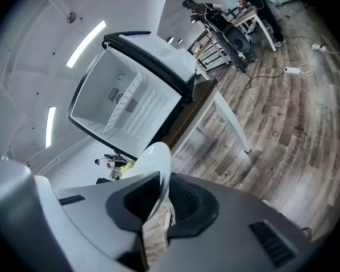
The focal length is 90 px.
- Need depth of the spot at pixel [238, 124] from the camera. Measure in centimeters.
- It's about 47cm away.
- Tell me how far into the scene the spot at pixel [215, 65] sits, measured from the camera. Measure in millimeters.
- Roughly 2030mm.
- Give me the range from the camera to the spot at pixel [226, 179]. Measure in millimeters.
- The spot at pixel [226, 179] sits about 715mm away.
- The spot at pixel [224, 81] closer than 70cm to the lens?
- Nope.
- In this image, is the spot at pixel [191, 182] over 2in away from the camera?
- Yep.
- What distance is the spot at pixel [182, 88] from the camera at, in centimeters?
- It's about 33cm away.
